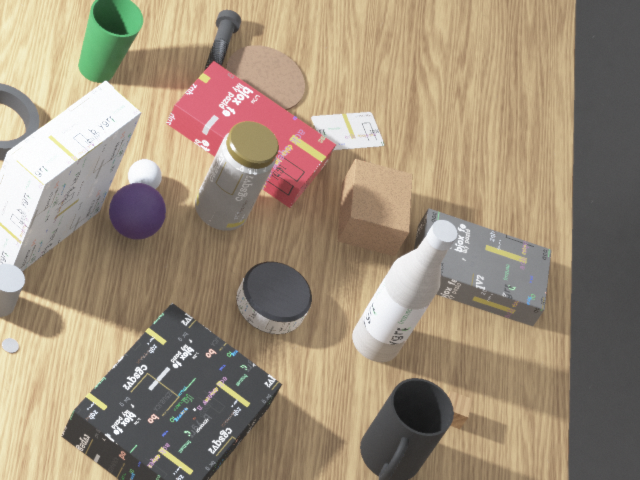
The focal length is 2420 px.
camera depth of the ball located at (137, 211) - 9.2ft.
camera depth of the bottle located at (403, 296) - 9.1ft.
camera depth of the box located at (242, 103) - 9.8ft.
camera depth of the surface at (315, 283) - 9.5ft.
camera depth of the surface at (107, 102) - 8.9ft.
camera depth of the surface at (42, 273) - 9.1ft.
the surface at (77, 313) depth value - 9.1ft.
the surface at (47, 423) camera range - 8.8ft.
